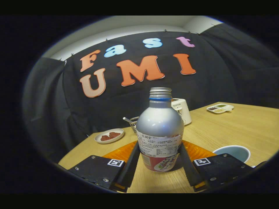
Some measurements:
How far away from the viewer does the white container at (183, 110) sit, in cm? Answer in a sentence.
=> The depth is 43.5 centimetres.
What's the distance from my viewpoint to point (225, 141), in cm? Tell me briefly.
=> Maybe 18.2 centimetres.
The divided white tray at (219, 108) vs the silver bottle at (160, 124): is the first one farther from the camera? Write 1 for yes and 0 for no.
=> 1
which is nearer, point (209, 123) or point (113, 61)
Answer in a sentence.
=> It looks like point (209, 123) is nearer.
distance from camera to point (190, 45), in cm? Tell me briefly.
=> About 68.1 centimetres from the camera.
